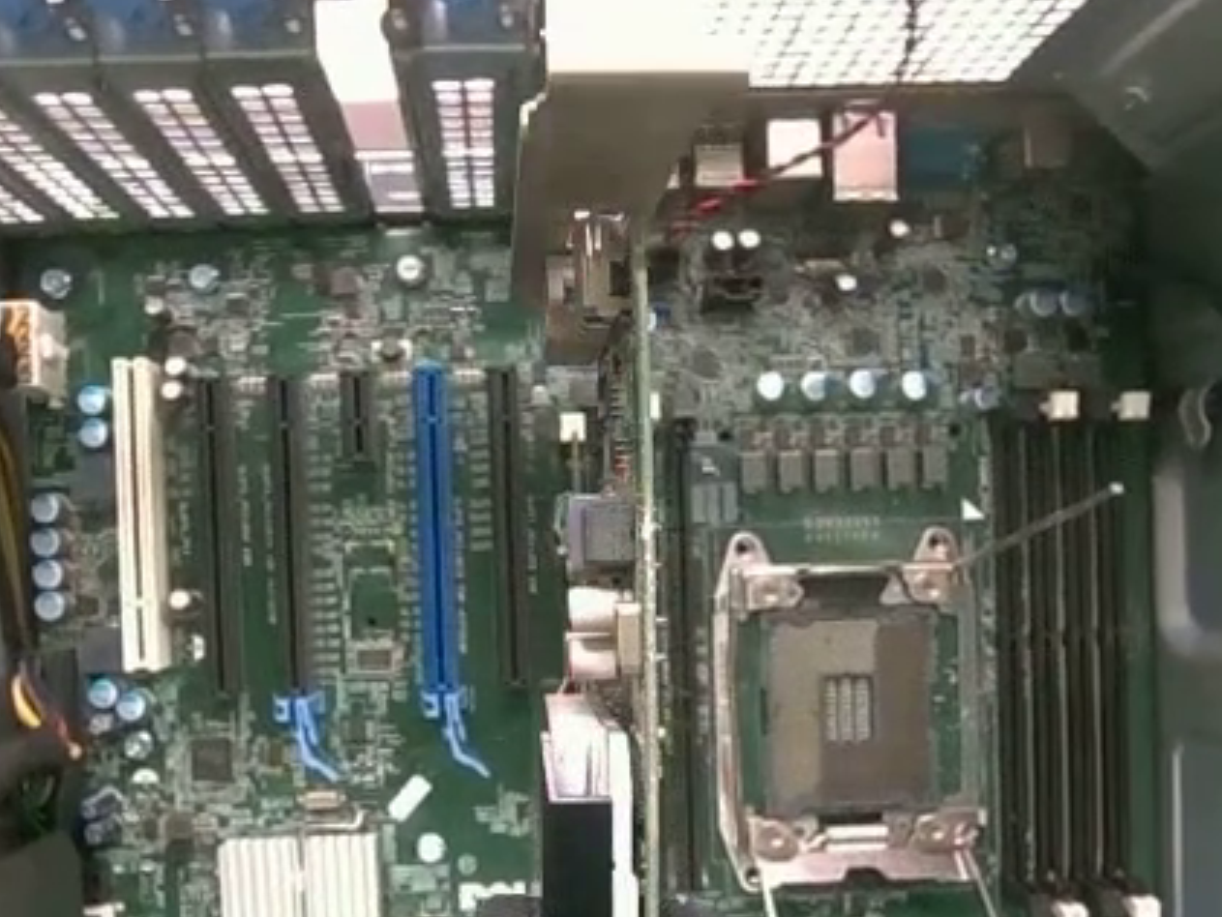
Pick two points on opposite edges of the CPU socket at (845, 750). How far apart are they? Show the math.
Actual size ~ 8.7 cm
Edge pixels: (839, 564), (850, 874)
Apparent size = sqrt((850 - 839)**2 + (874 - 564)**2) = 310 px
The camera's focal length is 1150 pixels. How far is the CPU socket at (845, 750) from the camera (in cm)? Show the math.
Depth = focal length * actual size / apparent size = 1150 * 8.7 / 310 = 32.3 cm
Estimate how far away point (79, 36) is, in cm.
21.3
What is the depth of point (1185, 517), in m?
0.321
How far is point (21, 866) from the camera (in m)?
0.268
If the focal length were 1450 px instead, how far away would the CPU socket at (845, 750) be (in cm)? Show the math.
Depth = focal length * actual size / apparent size = 1450 * 8.7 / 310 = 40.7 cm
